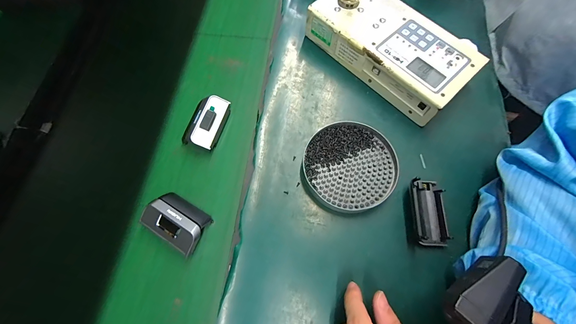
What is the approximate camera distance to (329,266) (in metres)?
0.303

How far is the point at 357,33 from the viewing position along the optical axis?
0.357 meters

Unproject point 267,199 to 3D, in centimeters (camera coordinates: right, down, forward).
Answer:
(-2.5, 4.6, 32.8)

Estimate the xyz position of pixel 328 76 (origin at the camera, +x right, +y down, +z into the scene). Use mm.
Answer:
(61, -128, 399)

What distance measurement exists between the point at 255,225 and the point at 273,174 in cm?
6.6

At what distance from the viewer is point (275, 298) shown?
0.942 ft

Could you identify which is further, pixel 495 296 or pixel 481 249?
pixel 481 249

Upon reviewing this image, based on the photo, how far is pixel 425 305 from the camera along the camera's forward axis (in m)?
0.284

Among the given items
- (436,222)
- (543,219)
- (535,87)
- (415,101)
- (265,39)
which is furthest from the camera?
(535,87)

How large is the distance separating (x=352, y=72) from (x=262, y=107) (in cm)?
14.5

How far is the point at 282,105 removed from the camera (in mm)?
376

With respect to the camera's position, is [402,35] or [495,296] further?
[402,35]

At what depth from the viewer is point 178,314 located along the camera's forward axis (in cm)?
29.7

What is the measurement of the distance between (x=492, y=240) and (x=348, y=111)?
220 millimetres

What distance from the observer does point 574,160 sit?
244 millimetres

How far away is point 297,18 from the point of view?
1.419ft

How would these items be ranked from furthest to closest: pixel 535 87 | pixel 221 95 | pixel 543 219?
pixel 535 87
pixel 221 95
pixel 543 219

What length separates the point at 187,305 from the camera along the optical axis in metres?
0.298

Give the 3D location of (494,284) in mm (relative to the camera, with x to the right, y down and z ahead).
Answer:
(159, 94, 205)

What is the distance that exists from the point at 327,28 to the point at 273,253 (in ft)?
1.014

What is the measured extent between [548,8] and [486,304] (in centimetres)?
46.1

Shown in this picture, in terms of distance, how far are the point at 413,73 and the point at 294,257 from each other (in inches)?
10.64

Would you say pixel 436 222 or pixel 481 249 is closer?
pixel 481 249
